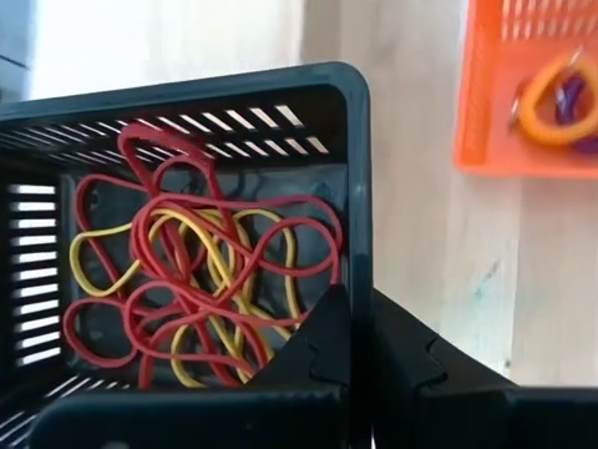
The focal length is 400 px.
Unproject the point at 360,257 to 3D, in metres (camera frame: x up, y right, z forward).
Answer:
(-0.007, 0.014, 0.088)

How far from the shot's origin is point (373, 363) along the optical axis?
0.267 feet

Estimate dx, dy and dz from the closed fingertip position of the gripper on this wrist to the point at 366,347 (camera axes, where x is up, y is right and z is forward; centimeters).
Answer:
(-0.6, 0.1, -2.3)

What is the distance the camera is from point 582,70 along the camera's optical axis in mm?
245

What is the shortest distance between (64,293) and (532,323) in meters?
0.305

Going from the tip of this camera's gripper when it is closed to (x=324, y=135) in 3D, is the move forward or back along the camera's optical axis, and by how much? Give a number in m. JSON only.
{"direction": "forward", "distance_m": 0.040}

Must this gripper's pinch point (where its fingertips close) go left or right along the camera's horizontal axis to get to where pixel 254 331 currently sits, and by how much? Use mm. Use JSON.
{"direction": "left", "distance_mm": 35}

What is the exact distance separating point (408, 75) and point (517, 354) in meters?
0.226

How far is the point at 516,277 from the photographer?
0.903 feet

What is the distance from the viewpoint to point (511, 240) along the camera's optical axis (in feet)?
0.915

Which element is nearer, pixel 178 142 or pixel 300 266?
pixel 178 142

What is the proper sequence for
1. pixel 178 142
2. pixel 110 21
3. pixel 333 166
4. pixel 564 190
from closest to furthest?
pixel 178 142 < pixel 333 166 < pixel 564 190 < pixel 110 21

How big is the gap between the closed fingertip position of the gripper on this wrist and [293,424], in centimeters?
7.5

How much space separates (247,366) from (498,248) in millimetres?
196

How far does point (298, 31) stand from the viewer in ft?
1.231

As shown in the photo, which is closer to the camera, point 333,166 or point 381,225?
point 333,166

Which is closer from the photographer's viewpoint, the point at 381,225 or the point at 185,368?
the point at 185,368

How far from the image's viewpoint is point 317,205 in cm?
19.3

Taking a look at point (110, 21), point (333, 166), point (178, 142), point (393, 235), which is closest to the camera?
point (178, 142)

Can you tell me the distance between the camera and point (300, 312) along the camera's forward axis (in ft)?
0.641

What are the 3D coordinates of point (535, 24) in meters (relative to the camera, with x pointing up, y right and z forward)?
(0.132, 0.156, 0.259)

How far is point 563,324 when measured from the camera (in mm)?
260

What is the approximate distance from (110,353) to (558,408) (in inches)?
10.09

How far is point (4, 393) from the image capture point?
219 millimetres

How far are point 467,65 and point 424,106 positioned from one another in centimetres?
7.1

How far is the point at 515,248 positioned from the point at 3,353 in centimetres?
32.2

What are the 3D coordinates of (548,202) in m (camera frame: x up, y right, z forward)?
(0.015, 0.172, 0.271)
